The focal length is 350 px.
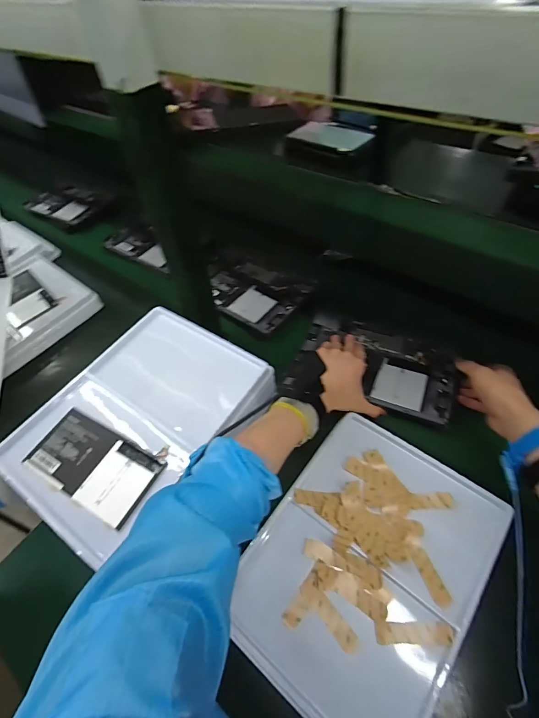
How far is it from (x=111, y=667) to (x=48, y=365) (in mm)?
651

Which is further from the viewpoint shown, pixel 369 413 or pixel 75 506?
pixel 369 413

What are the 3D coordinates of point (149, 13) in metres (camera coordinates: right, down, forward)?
(-0.113, -0.325, 0.334)

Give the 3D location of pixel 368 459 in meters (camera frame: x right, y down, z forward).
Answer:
(0.144, 0.146, 0.518)

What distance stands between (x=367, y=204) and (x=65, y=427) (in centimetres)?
97.3

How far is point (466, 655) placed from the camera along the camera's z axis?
390 mm

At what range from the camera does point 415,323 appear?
0.645 metres

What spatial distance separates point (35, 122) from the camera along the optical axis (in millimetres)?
1204

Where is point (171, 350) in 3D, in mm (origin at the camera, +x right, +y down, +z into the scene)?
(-157, -13, 570)

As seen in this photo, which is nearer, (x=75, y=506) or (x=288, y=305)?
(x=75, y=506)

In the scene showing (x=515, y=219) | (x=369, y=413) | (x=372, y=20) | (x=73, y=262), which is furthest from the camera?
(x=515, y=219)

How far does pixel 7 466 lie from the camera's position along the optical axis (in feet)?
1.494

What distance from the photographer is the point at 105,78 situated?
359mm

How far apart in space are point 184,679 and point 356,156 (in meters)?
1.168

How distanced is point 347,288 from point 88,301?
545 millimetres

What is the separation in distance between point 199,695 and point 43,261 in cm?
88.3

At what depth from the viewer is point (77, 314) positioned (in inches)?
28.99

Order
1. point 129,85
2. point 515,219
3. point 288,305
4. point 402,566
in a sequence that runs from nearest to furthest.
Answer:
point 129,85 → point 402,566 → point 288,305 → point 515,219

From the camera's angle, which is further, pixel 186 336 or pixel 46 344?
pixel 46 344

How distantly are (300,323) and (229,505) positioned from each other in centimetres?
40.6

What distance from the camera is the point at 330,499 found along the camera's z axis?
481 mm

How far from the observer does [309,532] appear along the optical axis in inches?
18.12

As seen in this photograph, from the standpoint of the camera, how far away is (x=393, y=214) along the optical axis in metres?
1.019
